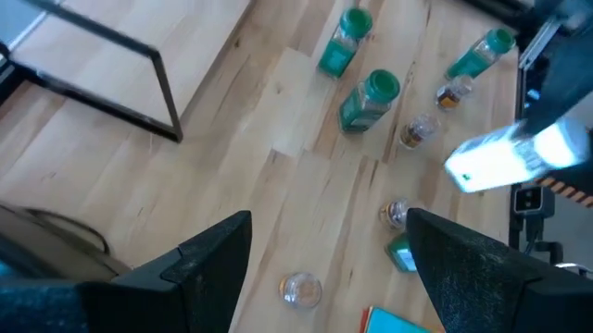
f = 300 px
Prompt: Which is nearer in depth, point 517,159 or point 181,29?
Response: point 517,159

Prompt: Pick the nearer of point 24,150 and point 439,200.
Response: point 24,150

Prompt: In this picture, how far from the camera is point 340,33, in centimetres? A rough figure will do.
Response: 41

